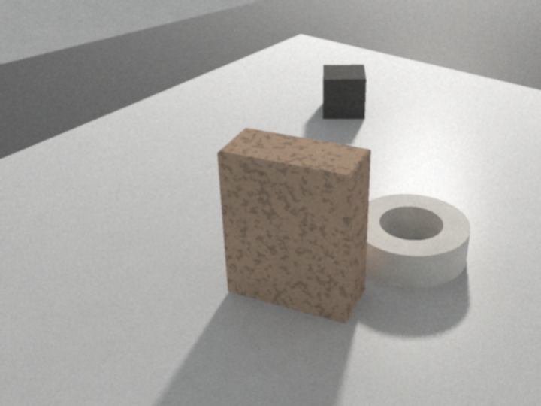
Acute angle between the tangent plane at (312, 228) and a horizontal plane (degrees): 90
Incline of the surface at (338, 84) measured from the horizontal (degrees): 90
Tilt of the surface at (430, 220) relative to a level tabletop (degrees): 90
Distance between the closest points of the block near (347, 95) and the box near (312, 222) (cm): 18.0
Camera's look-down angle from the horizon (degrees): 31
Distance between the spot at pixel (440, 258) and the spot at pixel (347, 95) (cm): 19.8
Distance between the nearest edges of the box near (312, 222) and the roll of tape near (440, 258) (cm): 1.1
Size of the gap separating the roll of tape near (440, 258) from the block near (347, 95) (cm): 13.9
